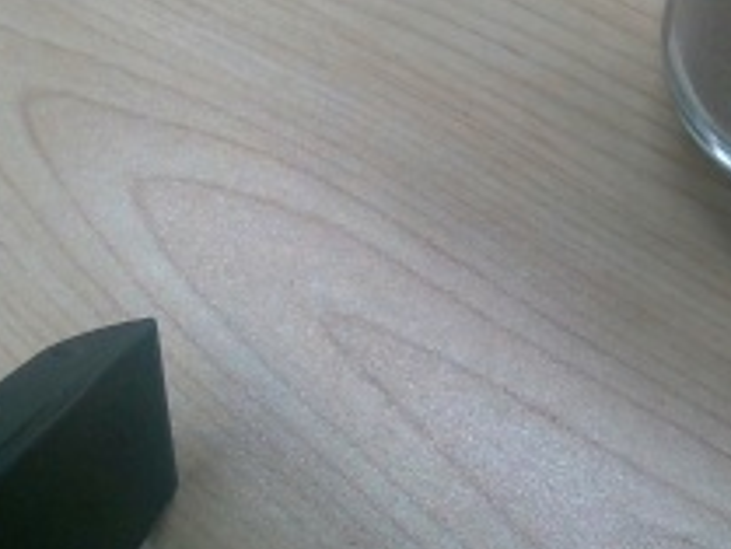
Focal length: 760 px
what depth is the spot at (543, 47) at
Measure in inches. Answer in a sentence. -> Measured from the camera, the spot at (543, 47) is 4.2 in away.
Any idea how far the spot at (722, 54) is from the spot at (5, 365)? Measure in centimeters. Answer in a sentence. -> As the crow flies, the spot at (722, 54) to the spot at (5, 365) is 8.8 cm.
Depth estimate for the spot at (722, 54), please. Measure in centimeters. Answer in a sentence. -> In camera coordinates, the spot at (722, 54) has a depth of 8.0 cm.
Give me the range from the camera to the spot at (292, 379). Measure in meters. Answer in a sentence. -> The camera sees the spot at (292, 379) at a depth of 0.088 m.
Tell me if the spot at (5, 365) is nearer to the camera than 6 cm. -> Nope
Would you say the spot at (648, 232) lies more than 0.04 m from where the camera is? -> Yep
